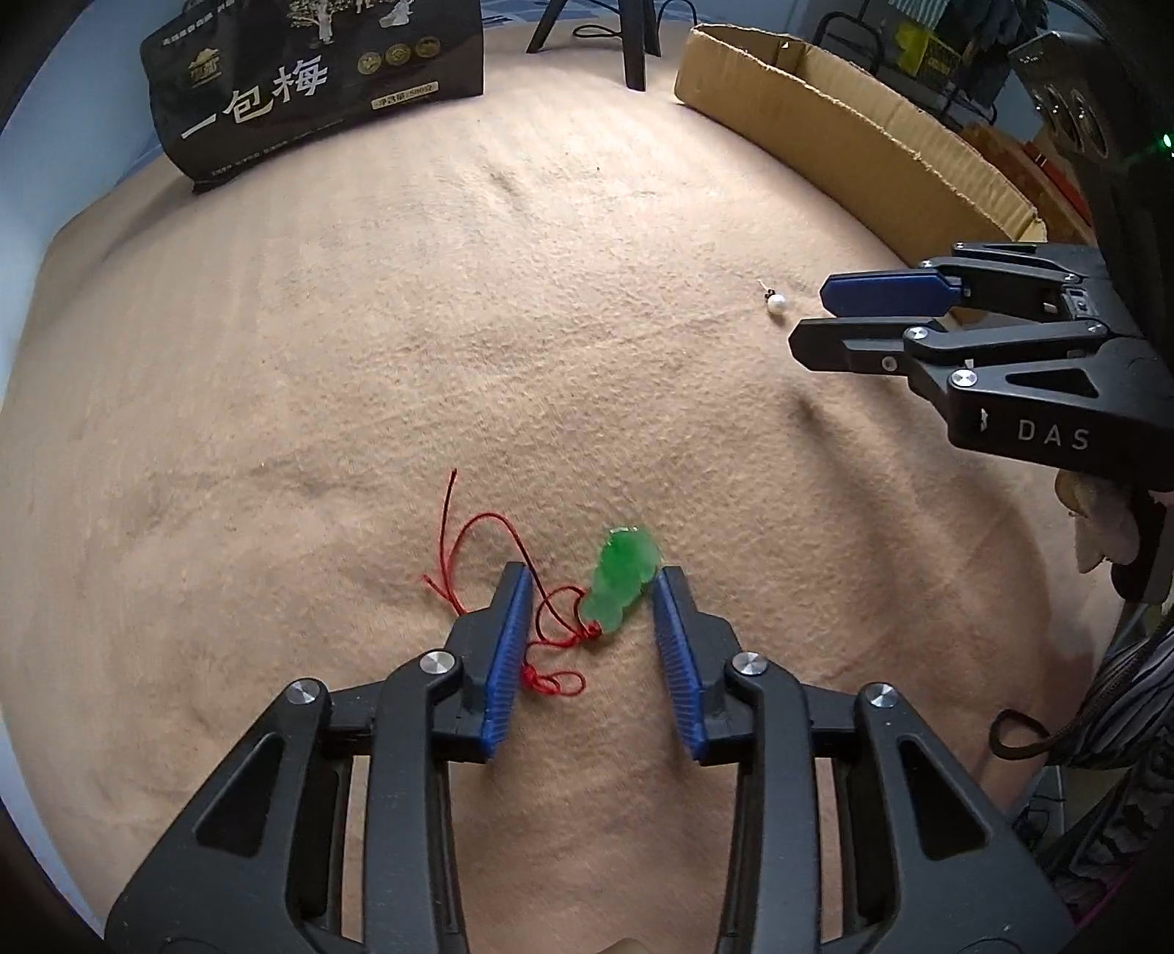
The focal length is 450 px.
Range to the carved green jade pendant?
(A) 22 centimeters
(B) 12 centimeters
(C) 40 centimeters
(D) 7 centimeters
B

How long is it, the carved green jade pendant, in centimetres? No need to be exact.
3 centimeters

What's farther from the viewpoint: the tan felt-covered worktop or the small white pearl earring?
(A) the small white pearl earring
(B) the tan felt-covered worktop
A

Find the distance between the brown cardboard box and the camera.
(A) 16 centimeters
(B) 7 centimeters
A

